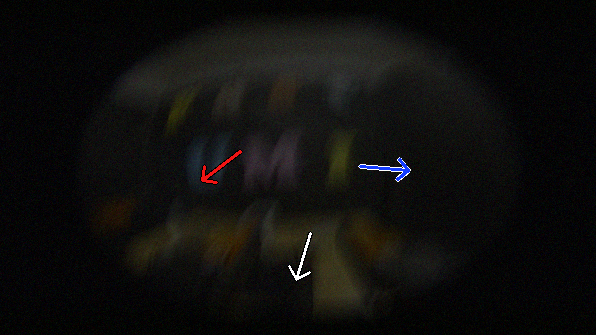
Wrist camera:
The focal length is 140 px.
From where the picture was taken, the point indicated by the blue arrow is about 69.1 cm away.
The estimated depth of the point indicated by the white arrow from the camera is 29.6 cm.
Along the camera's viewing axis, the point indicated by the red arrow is 86.6 cm out.
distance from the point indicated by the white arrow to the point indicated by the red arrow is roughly 96.1 cm
